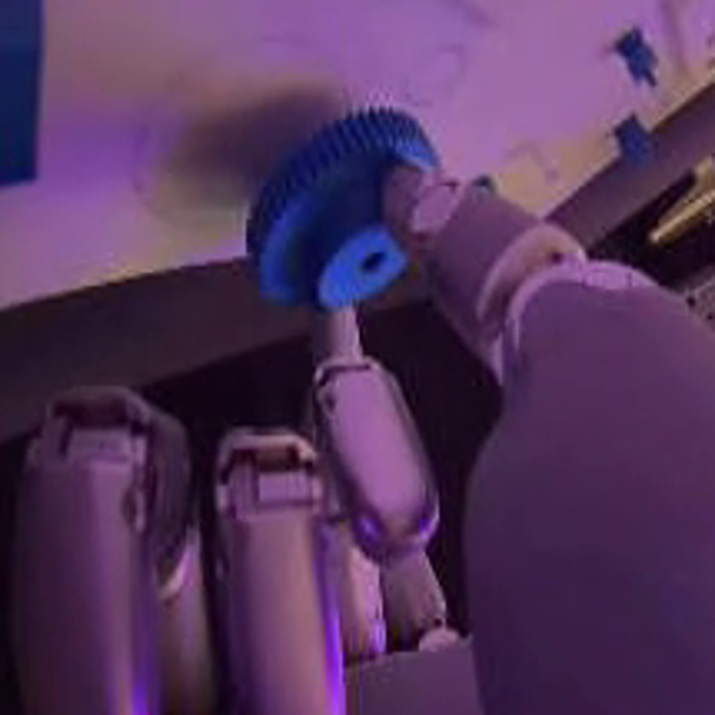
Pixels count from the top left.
Measure the straight-line distance from the spot at pixel 670,48 to the spot at pixel 247,61.
A. 0.431 m
B. 0.928 m
C. 0.201 m
C.

What's the range from the camera to the spot at pixel 247,61?
A. 0.062 m
B. 0.157 m
C. 0.250 m
D. 0.098 m
D.

distance camera the spot at pixel 553,151
A. 0.160 m
B. 0.233 m
B.

how far away is the spot at pixel 241,177 from the camera in this shot
A. 0.137 m
B. 0.067 m
C. 0.280 m
A.

Depth reading at the spot at pixel 94,88?
A. 0.047 m
B. 0.083 m
B.

Camera-to-spot at pixel 477,31 range?
A. 0.120 m
B. 0.056 m
A.

